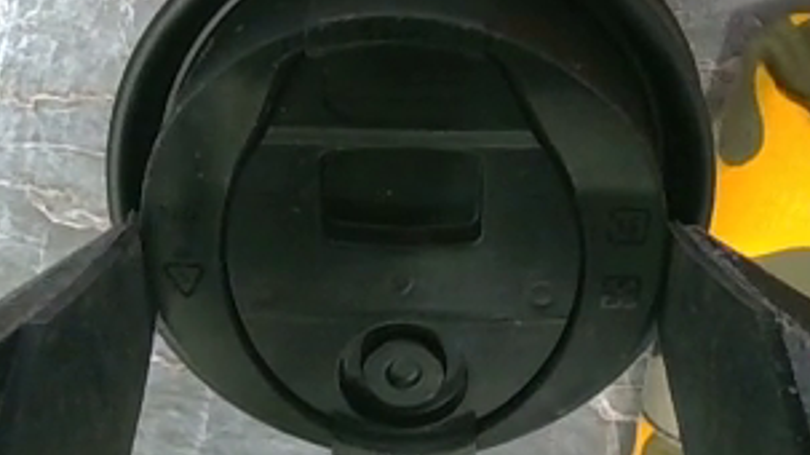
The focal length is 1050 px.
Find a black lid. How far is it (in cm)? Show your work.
Location: (413, 199)
Endpoints: (139, 43), (662, 282)
Apparent span = sqrt((662 - 139)**2 + (282 - 43)**2) = 575 px
Real span ~ 7.8 cm
Depth = focal length * real span / apparent span = 1050 * 7.8 / 575 = 14.2 cm
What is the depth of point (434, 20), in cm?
12.3
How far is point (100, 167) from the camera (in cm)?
25.3
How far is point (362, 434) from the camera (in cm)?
14.9
